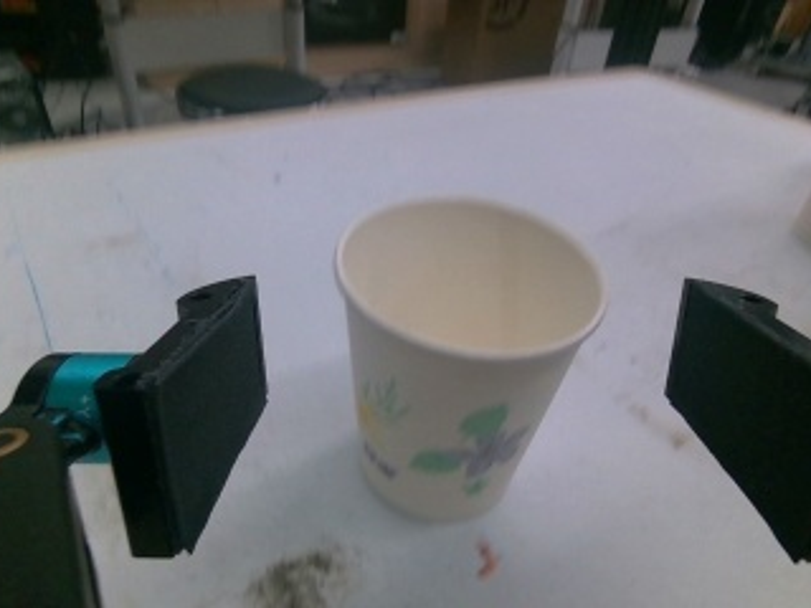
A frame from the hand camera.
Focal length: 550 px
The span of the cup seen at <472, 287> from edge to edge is 60 millimeters.
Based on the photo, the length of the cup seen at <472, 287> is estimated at 93 millimeters.
